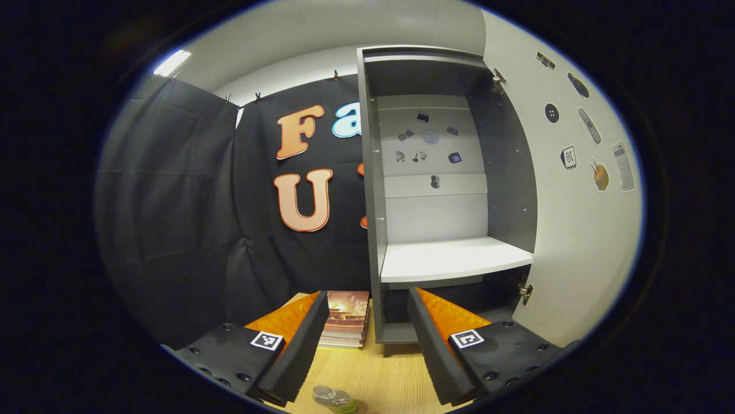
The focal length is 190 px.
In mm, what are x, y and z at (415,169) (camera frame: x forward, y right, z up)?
(588, 165, 147)

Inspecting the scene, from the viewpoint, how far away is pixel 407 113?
58.7 centimetres

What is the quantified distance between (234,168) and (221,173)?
9.3 cm

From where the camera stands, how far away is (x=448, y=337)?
69 millimetres

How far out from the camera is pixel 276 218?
85.4cm

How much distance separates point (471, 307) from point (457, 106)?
795 mm

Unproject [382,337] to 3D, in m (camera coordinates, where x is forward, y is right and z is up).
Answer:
(0.342, 0.040, -0.353)

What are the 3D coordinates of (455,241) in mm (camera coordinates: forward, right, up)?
(540, 291, -120)

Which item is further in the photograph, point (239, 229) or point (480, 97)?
point (239, 229)

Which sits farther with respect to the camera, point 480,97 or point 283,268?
point 283,268

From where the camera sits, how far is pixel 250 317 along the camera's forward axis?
710mm

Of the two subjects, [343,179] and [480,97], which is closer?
[480,97]

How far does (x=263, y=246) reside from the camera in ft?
2.862

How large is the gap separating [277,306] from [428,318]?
1.138 metres

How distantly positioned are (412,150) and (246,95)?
1.404 meters

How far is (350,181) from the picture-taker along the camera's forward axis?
76.5 centimetres

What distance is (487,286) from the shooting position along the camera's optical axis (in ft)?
1.591

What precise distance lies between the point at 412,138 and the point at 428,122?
0.340 feet

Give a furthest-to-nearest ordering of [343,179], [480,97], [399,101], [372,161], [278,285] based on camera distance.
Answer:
1. [278,285]
2. [343,179]
3. [399,101]
4. [480,97]
5. [372,161]

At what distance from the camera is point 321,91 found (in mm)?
828

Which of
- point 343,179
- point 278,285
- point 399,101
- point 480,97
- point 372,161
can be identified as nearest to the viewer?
point 372,161

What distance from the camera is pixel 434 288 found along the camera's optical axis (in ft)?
1.814

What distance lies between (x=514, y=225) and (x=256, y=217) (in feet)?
3.634
